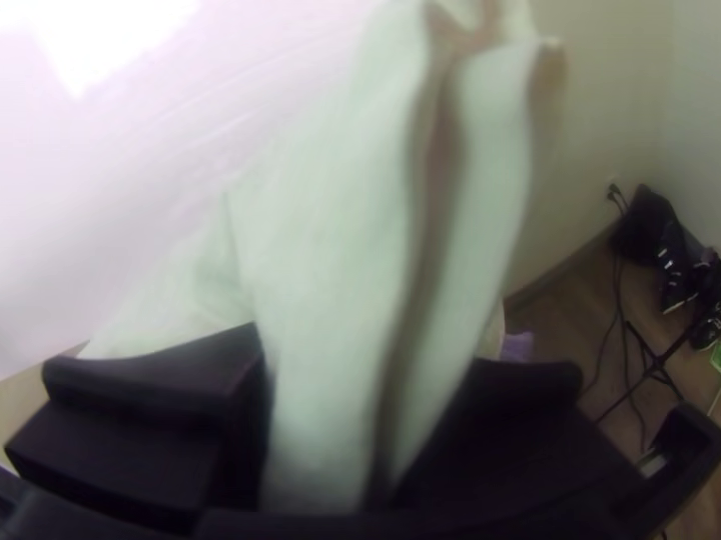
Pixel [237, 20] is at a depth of 333 millimeters.
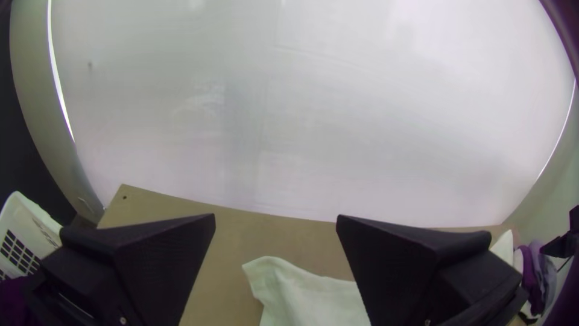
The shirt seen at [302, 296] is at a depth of 220 millimeters.
